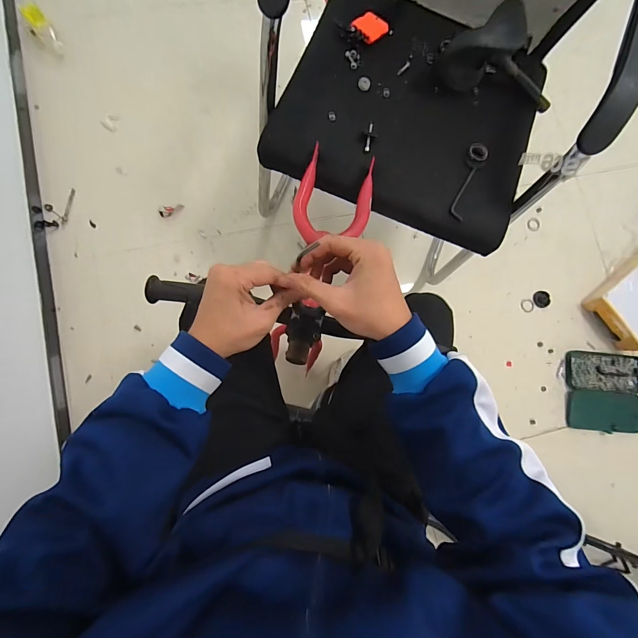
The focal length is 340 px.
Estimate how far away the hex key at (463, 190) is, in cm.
61.0
